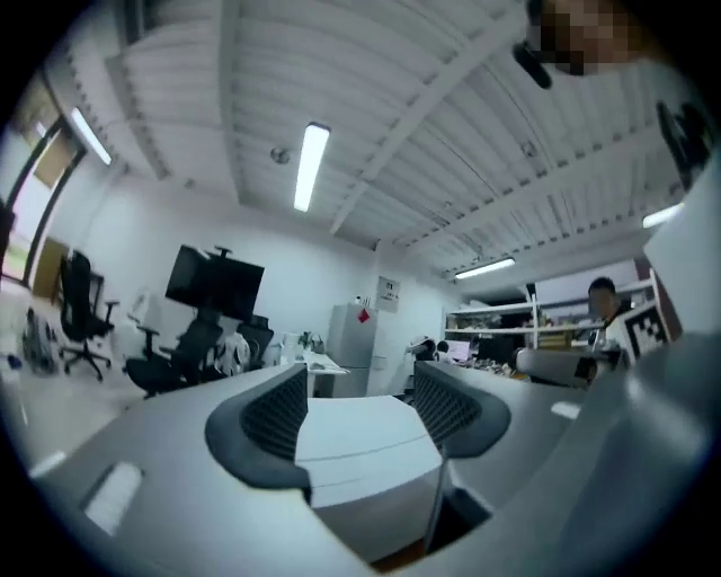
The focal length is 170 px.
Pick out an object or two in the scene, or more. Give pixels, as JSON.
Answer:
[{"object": "microwave", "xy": [362, 440]}]

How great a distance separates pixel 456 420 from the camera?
0.055m
